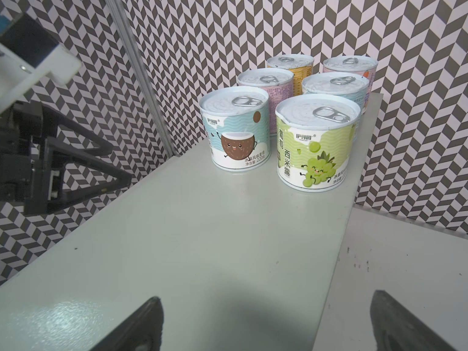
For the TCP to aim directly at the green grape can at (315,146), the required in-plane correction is 5.4 centimeters to the right and 4.1 centimeters up.
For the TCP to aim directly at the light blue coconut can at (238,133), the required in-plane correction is 1.2 centimeters to the left and 4.2 centimeters up.
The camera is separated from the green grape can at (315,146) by 17.0 centimeters.
